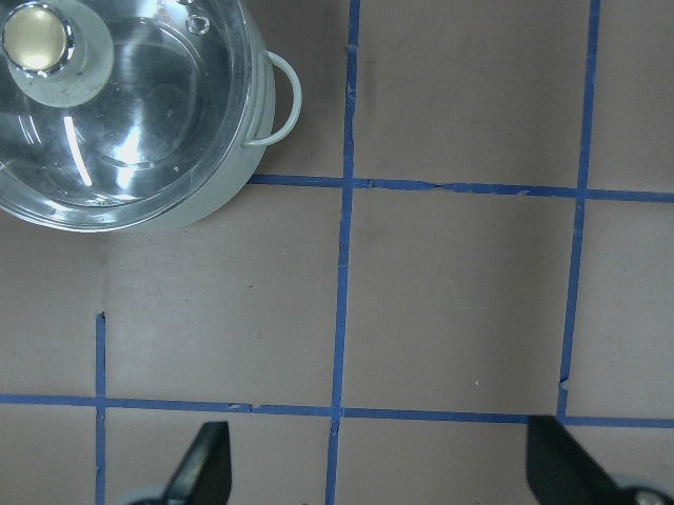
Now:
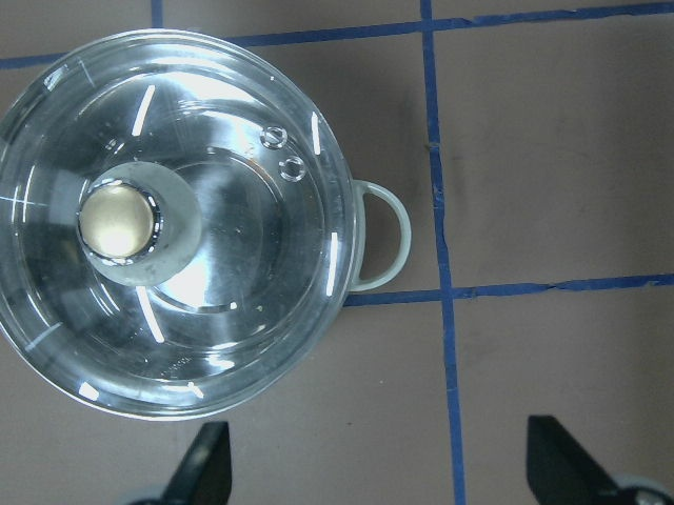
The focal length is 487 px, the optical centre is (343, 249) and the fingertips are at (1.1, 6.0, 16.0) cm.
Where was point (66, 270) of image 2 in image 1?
out of view
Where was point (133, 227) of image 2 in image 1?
[48, 44]
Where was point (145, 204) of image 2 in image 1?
[62, 28]
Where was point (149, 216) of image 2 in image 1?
[63, 38]
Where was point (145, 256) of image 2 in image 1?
[57, 72]
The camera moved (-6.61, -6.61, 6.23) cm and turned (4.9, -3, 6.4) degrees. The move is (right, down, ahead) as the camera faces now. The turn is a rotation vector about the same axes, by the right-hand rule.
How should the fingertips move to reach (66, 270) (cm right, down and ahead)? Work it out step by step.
Match in image 1: out of view, so can't triangulate
Depth ≈ 33.3 cm
Right of the camera = (x - centre x) * depth / focal length = (66 - 343) * 33.3 / 487 = -18.9 cm
Down from the camera = (y - centre y) * depth / focal length = (270 - 249) * 33.3 / 487 = 1.4 cm
Offset = (right, down, depth) - fingertips = (-18.9, 1.4, 33.3) - (1.1, 6.0, 16.0) = (-20.0, -4.6, 17.3) cm
Would closing now pinch that exact spot? no
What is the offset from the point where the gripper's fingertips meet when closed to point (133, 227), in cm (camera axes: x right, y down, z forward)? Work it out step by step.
Match in image 1: (48, 44)
Lens distortion: small
With the camera's turn undone = (48, 44) rotated by (-4.9, 3, -6.4) degrees = (72, 127)
Parallax in y = 127 - 227 = -100 px
Pixels from centre = 127 - 249 = -122 px
Depth = (focal length * move down - pixels from centre * move ahead) / parallax = (487 * (-6.61) - (-122) * 6.23) / (-100) = (-3219.07 - (-760.06)) / (-100) = -2459.01 / (-100) = 24.6 cm
Right of the camera = (x - centre x) * depth / focal length = (133 - 343) * 24.6 / 487 = -10.6 cm
Down from the camera = (y - centre y) * depth / focal length = (227 - 249) * 24.6 / 487 = -1.1 cm
Offset = (right, down, depth) - fingertips = (-10.6, -1.1, 24.6) - (1.1, 6.0, 16.0) = (-11.7, -7.1, 8.6) cm
Would closing now pinch that exact spot? no
